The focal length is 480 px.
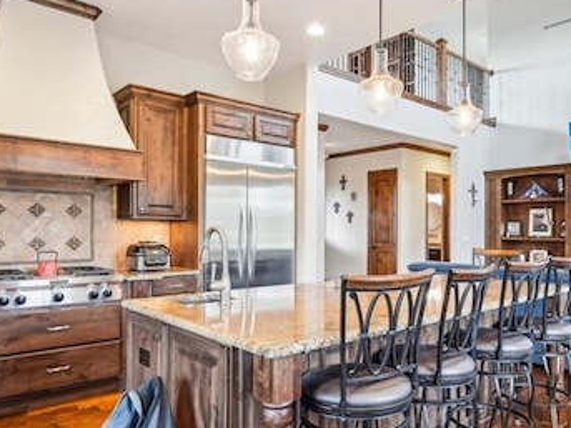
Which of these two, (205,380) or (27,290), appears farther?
(27,290)

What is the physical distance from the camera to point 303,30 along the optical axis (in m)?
4.15

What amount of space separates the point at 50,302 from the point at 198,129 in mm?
1814

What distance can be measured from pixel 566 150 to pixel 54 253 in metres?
7.29

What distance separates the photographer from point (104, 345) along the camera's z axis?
3.58 metres

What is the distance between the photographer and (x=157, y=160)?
14.0ft

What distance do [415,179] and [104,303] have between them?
621 centimetres

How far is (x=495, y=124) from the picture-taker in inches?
325

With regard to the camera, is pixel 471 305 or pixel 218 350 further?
pixel 471 305

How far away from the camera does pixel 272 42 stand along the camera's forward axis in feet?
7.99

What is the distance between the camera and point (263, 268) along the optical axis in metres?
4.50

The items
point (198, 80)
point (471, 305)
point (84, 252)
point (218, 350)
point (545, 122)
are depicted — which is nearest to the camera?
point (218, 350)

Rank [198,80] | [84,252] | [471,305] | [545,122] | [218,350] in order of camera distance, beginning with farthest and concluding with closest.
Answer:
[545,122] > [198,80] > [84,252] > [471,305] > [218,350]

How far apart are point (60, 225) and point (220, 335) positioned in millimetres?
2941

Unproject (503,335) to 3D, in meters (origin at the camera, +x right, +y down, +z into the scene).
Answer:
(1.08, 0.60, 2.28)

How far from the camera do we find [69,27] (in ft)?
12.3

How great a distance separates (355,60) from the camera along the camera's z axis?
6.12 meters

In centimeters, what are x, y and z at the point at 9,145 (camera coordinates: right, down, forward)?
(-184, -45, 334)

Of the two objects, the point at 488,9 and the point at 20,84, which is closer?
the point at 20,84

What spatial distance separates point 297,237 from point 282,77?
5.65 ft

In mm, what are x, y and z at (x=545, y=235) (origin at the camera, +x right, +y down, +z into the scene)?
(4287, 360, 7646)

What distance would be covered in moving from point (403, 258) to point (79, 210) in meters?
5.63

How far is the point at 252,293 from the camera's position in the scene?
8.62 ft
